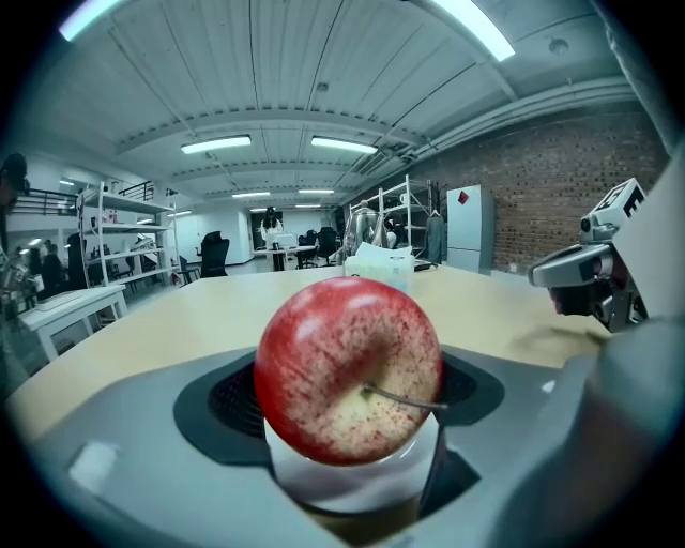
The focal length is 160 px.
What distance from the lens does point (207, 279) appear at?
54.4 cm

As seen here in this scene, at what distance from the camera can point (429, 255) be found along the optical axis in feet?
8.45

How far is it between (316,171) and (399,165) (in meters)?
2.15

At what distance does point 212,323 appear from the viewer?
22.1 centimetres

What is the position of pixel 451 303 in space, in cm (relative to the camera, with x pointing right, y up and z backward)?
(19.7, -6.2, -26.6)

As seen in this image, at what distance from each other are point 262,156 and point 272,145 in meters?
0.54

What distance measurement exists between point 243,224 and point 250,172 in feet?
6.55

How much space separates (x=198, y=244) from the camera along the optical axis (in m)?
4.19

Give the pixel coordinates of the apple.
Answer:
(348, 368)

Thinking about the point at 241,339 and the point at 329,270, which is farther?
the point at 329,270

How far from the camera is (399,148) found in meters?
2.88

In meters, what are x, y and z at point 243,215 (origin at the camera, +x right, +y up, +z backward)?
(-3.373, 1.809, -4.713)

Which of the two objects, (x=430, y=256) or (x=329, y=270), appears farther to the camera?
(x=430, y=256)

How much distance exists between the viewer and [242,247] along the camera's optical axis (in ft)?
15.80

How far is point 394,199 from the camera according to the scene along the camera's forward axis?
144.48 inches

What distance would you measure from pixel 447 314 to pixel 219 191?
609.7 cm

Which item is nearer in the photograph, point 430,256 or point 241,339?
point 241,339

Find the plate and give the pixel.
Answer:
(352,485)

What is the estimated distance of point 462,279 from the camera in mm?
399
